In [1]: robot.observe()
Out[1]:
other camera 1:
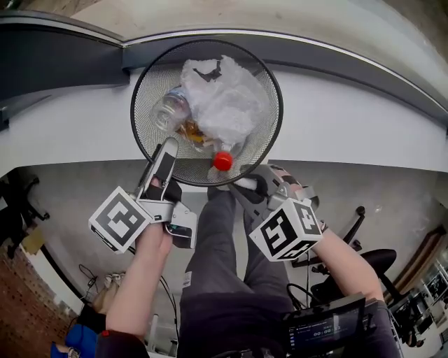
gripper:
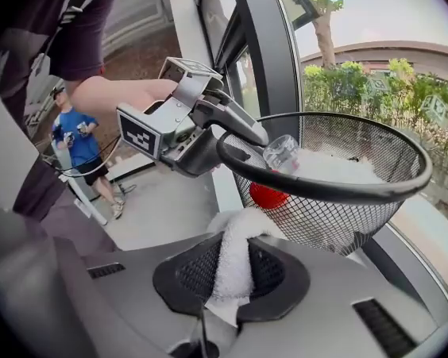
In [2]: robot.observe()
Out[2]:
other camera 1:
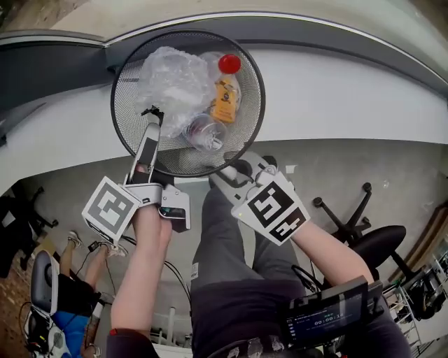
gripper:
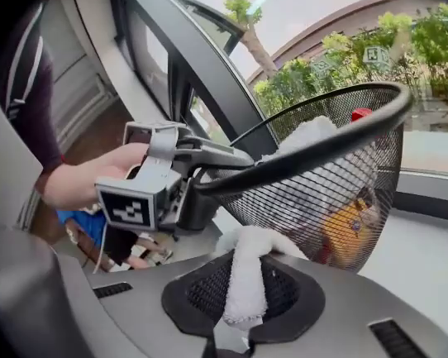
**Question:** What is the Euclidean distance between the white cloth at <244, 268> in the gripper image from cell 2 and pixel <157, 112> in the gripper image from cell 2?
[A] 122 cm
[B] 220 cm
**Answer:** [A]

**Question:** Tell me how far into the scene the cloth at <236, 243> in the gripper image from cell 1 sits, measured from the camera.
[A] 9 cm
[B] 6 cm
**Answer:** [A]

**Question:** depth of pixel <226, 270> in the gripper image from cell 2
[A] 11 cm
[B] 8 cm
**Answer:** [B]

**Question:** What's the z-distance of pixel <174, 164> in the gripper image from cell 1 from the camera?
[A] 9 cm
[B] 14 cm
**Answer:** [B]

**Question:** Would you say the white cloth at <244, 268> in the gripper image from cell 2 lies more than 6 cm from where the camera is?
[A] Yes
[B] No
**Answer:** [A]

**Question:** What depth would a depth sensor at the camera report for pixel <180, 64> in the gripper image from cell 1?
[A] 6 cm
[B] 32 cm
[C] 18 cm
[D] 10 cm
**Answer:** [D]

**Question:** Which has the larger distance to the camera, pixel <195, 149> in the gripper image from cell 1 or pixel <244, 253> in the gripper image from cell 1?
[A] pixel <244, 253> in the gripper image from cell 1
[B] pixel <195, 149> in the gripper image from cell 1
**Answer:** [B]

